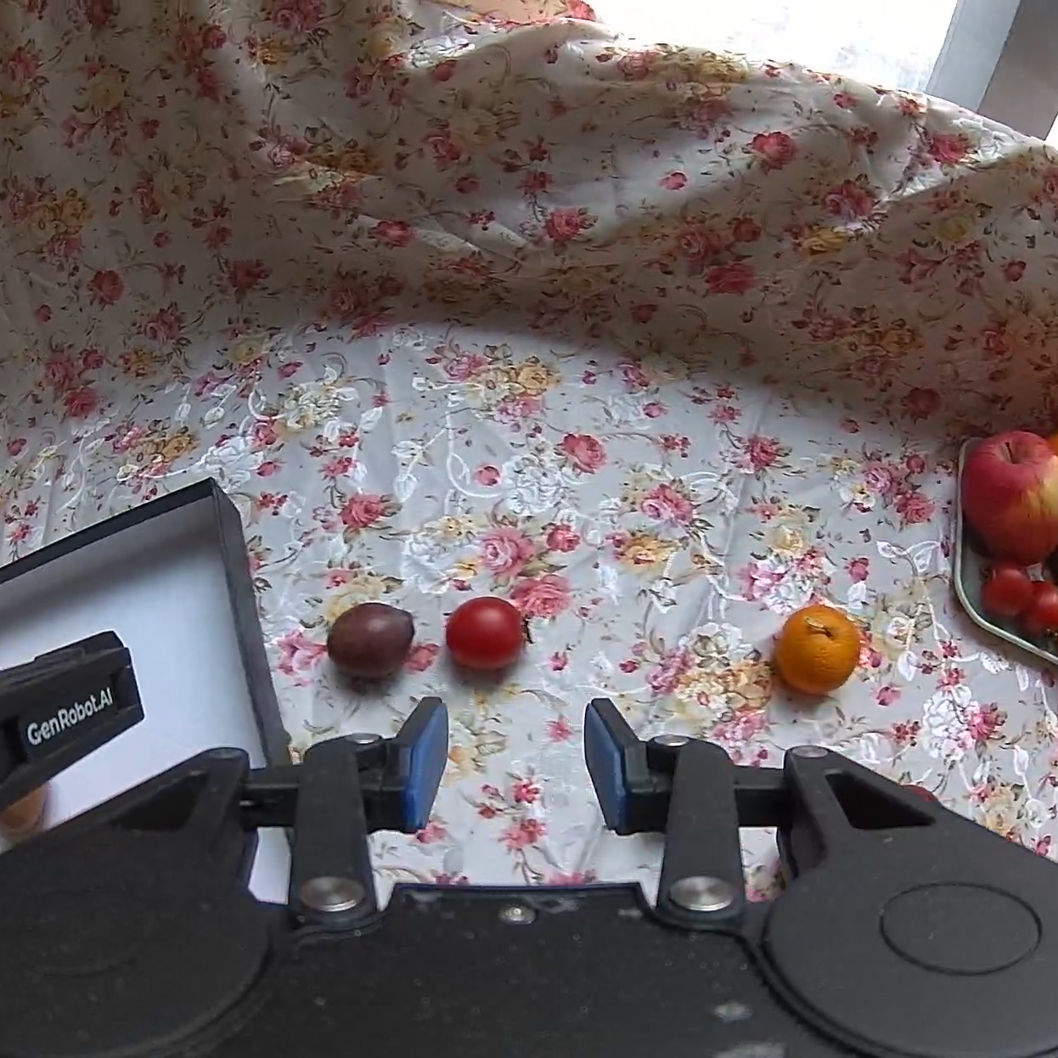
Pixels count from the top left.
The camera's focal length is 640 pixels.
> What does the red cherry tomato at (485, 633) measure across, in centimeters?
3.7 centimeters
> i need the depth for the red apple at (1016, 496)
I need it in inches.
10.6 inches
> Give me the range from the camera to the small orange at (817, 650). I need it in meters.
0.266 meters
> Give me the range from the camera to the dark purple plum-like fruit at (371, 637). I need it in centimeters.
27.6 centimeters
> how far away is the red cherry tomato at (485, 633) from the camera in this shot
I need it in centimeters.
27.9 centimeters
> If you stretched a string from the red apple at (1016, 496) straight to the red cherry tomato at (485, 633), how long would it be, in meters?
0.295 meters
